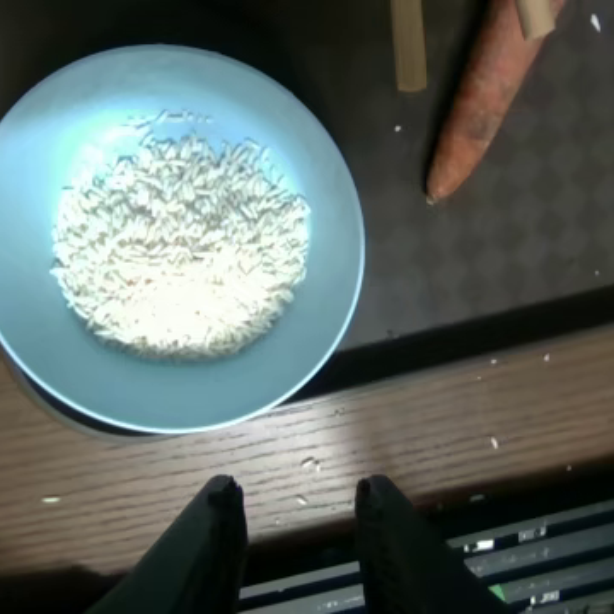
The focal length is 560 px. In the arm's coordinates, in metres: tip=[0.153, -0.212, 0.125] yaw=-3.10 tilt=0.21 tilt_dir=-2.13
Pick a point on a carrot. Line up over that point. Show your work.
Carrot: at (503, 53)
Where the gripper would land: (254, 310)
Offset right in the picture ≈ 0.084 m
Offset up in the picture ≈ 0.091 m
Picture right, in the arm's axes = (cos(yaw), sin(yaw)) = (cos(-3.10), sin(-3.10)) = (-0.999, -0.042)
Picture up, in the arm's axes = (-sin(yaw), cos(yaw)) = (0.042, -0.999)
Move = offset right × picture right + offset up × picture up = 0.084 × (-0.999, -0.042) + 0.091 × (0.042, -0.999) = (-0.080, -0.094) m
New position = tip + move = (0.153, -0.212) + (-0.080, -0.094) = (0.073, -0.306) m
Distance to move = √((-0.080)² + (-0.094)²) = 0.123 m
Lined up to begin with (within 0.02 m)? 0.123 ≥ 0.02, so no
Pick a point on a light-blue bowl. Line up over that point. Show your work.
Light-blue bowl: at (137, 82)
Where the gripper would land: (254, 310)
Offset right in the picture ≈ -0.036 m
Offset up in the picture ≈ 0.079 m
Picture right, in the arm's axes = (cos(yaw), sin(yaw)) = (cos(-3.10), sin(-3.10)) = (-0.999, -0.042)
Picture up, in the arm's axes = (-sin(yaw), cos(yaw)) = (0.042, -0.999)
Move = offset right × picture right + offset up × picture up = -0.036 × (-0.999, -0.042) + 0.079 × (0.042, -0.999) = (0.039, -0.077) m
New position = tip + move = (0.153, -0.212) + (0.039, -0.077) = (0.192, -0.289) m
Distance to move = √(0.039² + (-0.077)²) = 0.086 m
Lined up to begin with (within 0.02 m)? 0.086 ≥ 0.02, so no
